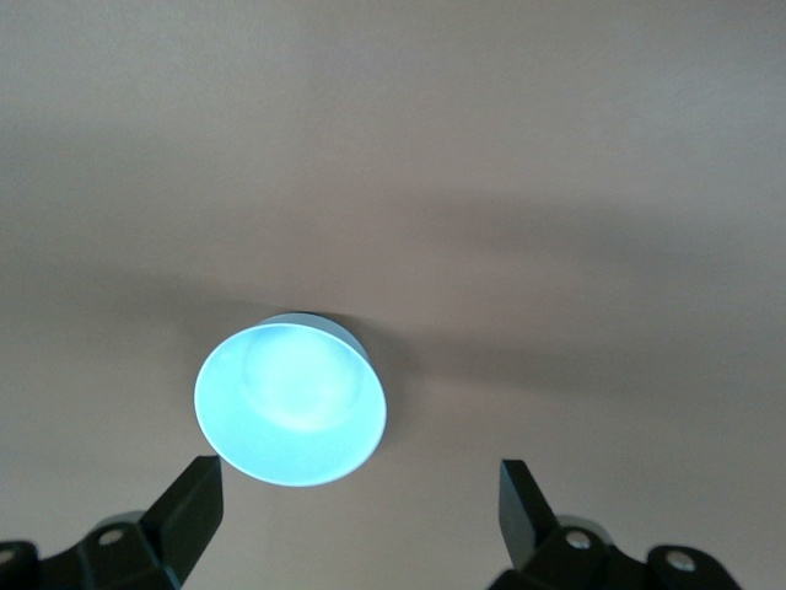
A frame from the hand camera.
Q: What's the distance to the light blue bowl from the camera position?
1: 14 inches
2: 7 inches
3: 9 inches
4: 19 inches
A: 1
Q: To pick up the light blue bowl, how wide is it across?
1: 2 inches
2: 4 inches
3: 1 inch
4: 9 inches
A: 2
